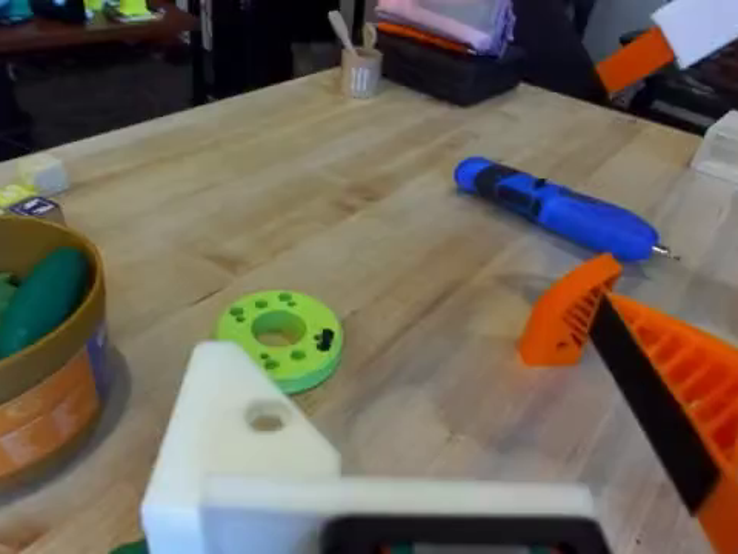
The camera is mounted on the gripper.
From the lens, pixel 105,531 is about 278 millimeters away.
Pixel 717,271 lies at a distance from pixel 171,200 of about 535 millimeters.
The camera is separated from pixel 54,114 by 2762 millimeters.
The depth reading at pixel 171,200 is 542 millimeters.
